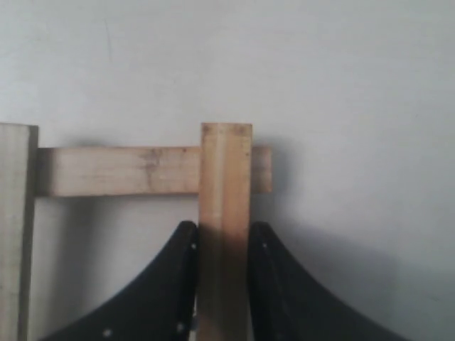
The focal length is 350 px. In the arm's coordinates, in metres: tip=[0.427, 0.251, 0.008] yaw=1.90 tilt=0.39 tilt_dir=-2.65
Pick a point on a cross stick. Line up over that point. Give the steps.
Cross stick: at (121, 171)
Spot straight below the gripper: (227, 235)
Gap right in the image ≈ -0.035 m
Gap up in the image ≈ 0.026 m
Image right, in the arm's axes = (cos(yaw), sin(yaw)) = (cos(1.90), sin(1.90)) = (-0.323, 0.946)
Image up, in the arm's axes = (-sin(yaw), cos(yaw)) = (-0.946, -0.323)
Move = gap right · image right + gap up · image up = -0.035 · (-0.323, 0.946) + 0.026 · (-0.946, -0.323) = (-0.013, -0.042) m
Goal = tip + move = (0.427, 0.251) + (-0.013, -0.042) = (0.414, 0.209) m
Distance to move = √((-0.013)² + (-0.042)²) = 0.044 m
Lined up before moving (within 0.02 m)? 0.044 ≥ 0.02, so no
